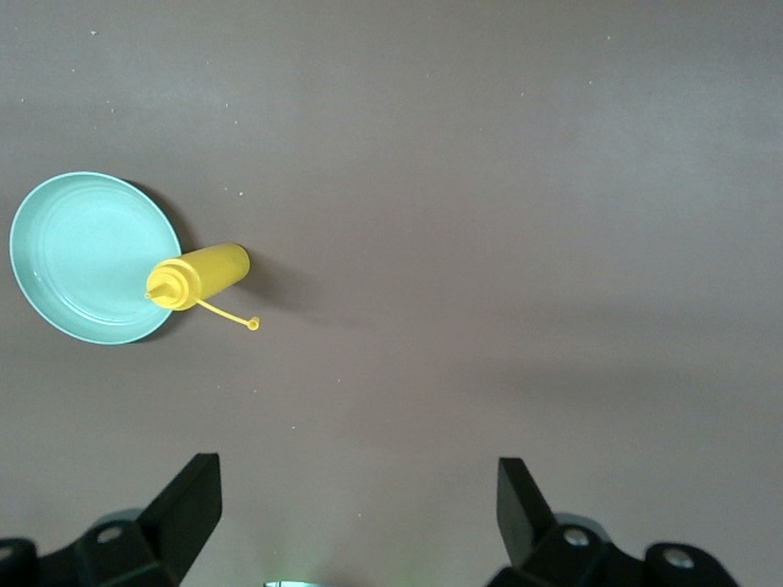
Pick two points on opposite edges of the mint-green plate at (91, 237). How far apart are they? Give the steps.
True size ≈ 19.7 cm
Opposite edges: (79, 337), (107, 175)
Size in pixels = √((107 − 79)² + (337 − 175)²) = 164 px
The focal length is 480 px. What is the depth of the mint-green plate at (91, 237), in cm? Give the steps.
Distance from the camera = focal length × true size / size in pixels = 480 × 19.7 / 164 = 57.7 cm
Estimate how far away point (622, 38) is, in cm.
48.7
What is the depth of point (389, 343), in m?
0.57
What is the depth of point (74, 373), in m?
0.60
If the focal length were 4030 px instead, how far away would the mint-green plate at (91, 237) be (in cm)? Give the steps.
Distance from the camera = focal length × true size / size in pixels = 4030 × 19.7 / 164 = 484.1 cm
